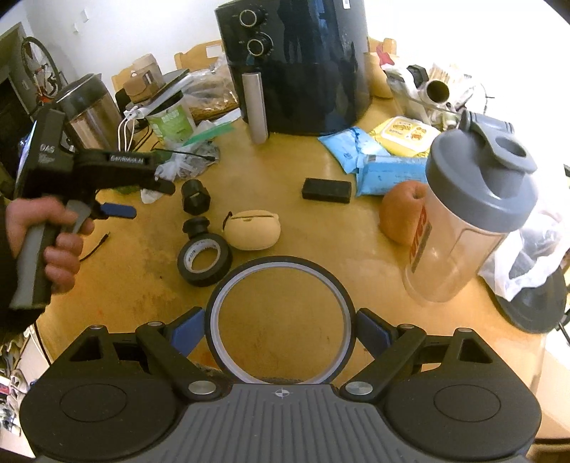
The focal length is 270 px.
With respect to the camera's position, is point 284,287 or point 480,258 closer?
point 480,258

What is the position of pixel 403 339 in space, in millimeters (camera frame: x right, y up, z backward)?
(41, -31, -80)

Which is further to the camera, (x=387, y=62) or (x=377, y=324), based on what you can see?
(x=387, y=62)

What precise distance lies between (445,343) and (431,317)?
0.690 feet

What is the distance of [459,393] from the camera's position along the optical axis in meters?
0.046

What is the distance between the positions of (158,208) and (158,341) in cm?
41.3

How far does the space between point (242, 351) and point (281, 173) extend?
0.922 ft

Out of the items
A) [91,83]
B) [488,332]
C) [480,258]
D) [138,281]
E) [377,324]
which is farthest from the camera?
[91,83]

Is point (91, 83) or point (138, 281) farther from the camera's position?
point (91, 83)

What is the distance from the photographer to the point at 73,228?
0.196 meters

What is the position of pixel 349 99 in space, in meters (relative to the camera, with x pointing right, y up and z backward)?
(0.121, 0.265, -0.415)

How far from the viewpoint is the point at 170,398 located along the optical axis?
0.049 m

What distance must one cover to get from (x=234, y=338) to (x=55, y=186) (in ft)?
0.808

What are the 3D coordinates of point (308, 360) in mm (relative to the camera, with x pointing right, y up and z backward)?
(27, -115, -256)

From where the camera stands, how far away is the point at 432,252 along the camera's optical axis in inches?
7.84

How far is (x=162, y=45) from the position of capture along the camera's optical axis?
81.6 centimetres

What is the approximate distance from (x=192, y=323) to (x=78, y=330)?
361 mm

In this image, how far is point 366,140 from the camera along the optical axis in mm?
402

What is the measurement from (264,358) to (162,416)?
236 mm

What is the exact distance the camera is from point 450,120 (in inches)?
13.67

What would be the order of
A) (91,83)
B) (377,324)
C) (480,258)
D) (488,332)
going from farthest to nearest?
(91,83)
(488,332)
(480,258)
(377,324)

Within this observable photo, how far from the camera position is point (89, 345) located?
0.068 metres

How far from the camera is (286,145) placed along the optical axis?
0.470m
